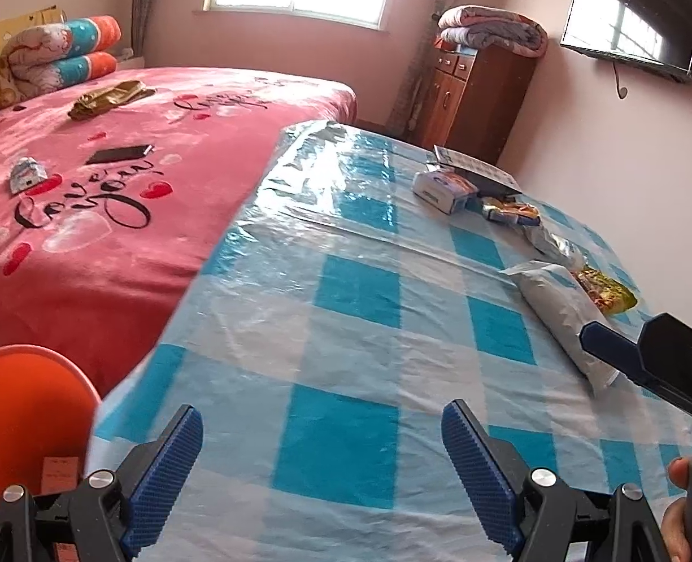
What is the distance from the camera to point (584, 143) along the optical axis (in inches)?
36.97

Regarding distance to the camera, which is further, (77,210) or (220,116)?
(220,116)

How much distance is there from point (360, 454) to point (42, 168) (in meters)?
0.766

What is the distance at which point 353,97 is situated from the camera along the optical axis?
1.571 m

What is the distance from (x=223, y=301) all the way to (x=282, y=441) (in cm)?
8.9

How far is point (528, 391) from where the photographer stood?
0.204 metres

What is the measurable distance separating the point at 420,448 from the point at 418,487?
2.1 centimetres

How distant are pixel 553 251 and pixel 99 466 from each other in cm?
45.9

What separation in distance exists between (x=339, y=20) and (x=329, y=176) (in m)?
2.571

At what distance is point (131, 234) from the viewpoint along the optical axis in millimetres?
366

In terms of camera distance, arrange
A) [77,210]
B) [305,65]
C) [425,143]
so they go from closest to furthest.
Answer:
[77,210]
[425,143]
[305,65]

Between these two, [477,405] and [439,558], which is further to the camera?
[477,405]

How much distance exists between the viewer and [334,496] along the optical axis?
0.416ft

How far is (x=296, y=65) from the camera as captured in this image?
2325 mm

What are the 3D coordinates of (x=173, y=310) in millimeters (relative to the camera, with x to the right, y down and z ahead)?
(-166, 26, 303)

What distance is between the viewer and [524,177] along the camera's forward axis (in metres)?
1.349

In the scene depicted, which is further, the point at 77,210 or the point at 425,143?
the point at 425,143

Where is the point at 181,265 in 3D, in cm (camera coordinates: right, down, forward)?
(-17.5, -1.9, 34.1)

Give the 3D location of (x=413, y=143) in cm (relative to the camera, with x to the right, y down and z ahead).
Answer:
(49.7, -100.5, 236.0)

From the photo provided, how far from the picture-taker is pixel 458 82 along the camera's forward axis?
150.7 cm

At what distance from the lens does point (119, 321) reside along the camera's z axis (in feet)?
0.944

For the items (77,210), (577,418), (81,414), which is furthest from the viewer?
(77,210)

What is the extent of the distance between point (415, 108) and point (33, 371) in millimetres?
2710
